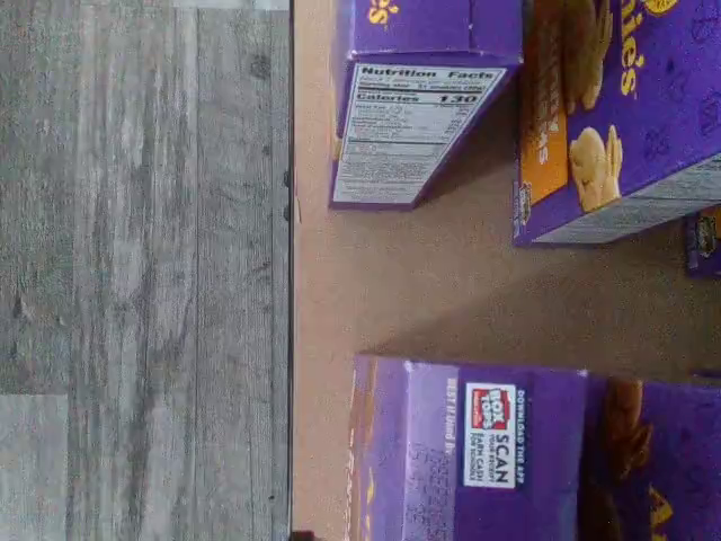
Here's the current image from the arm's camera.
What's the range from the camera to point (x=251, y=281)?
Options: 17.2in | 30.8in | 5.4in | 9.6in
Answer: 17.2in
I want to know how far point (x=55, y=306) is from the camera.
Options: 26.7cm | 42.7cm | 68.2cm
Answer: 42.7cm
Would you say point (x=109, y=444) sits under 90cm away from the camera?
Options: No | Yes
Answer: Yes
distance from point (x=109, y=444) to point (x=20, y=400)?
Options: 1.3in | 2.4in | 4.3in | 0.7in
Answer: 2.4in
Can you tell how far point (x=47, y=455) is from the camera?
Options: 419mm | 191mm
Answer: 419mm
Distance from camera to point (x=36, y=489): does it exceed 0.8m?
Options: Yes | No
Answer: No
